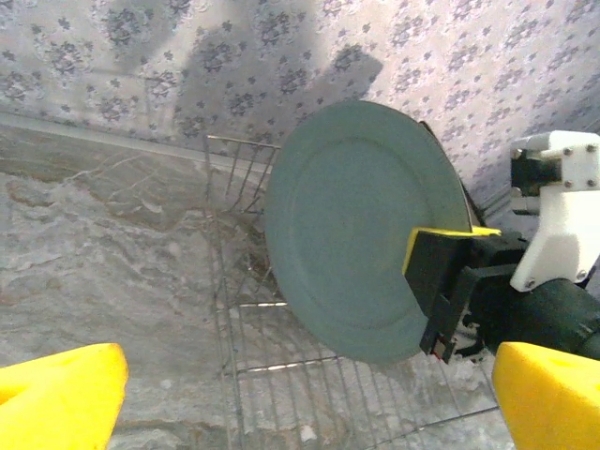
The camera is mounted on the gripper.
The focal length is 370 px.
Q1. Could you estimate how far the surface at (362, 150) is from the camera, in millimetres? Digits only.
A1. 307

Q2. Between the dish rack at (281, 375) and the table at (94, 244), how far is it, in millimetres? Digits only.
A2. 286

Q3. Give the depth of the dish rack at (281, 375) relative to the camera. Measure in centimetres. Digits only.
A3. 47.0

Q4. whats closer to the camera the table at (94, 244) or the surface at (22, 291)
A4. surface at (22, 291)

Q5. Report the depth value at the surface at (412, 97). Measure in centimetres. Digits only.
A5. 61.8

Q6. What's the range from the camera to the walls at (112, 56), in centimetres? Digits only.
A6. 46.6

